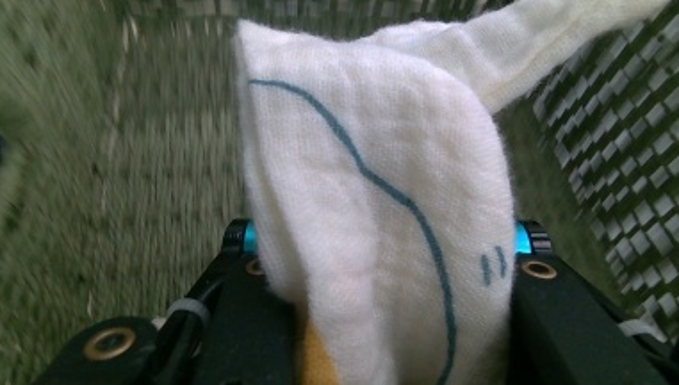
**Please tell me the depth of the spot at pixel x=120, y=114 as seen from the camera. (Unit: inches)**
About 8.3 in.

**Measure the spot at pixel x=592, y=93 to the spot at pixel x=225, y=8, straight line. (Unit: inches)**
About 8.8 in.

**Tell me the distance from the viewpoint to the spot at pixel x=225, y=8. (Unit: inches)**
About 9.8 in.

